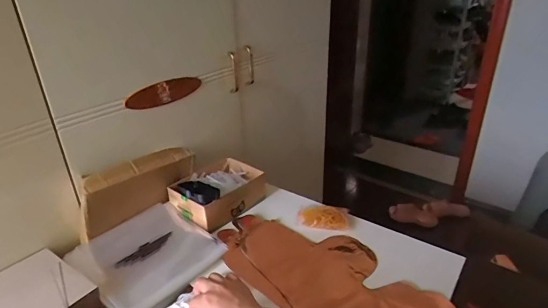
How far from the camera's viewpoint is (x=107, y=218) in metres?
0.674

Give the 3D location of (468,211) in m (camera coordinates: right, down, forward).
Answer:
(1.240, 0.364, 2.287)

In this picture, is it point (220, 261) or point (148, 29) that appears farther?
point (148, 29)

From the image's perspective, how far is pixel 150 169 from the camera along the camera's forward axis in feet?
2.364

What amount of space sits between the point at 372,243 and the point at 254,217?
25.3 cm

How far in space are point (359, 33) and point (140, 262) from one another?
1867 millimetres

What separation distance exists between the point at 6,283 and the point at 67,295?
0.389 ft

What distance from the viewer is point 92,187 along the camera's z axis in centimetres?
64.0

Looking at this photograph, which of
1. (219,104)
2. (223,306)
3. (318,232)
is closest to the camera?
(223,306)

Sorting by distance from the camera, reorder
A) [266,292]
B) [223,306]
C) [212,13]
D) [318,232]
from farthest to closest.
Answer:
[212,13], [318,232], [266,292], [223,306]

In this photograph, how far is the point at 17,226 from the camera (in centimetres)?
79.3

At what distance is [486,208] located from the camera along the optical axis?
2.310 m

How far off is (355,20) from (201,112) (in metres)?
1.416

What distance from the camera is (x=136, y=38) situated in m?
0.869

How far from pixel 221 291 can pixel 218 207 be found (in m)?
0.236

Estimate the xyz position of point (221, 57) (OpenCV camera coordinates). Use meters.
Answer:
(-0.129, -0.237, 0.878)

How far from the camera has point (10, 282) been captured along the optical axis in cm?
57.8

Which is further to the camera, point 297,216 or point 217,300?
point 297,216

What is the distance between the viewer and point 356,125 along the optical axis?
8.913 feet

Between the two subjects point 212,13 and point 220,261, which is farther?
point 212,13

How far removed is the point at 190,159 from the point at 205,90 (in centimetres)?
21.3

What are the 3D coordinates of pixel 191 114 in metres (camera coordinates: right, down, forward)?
(-0.214, -0.102, 0.926)

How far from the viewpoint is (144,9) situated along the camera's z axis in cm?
84.4
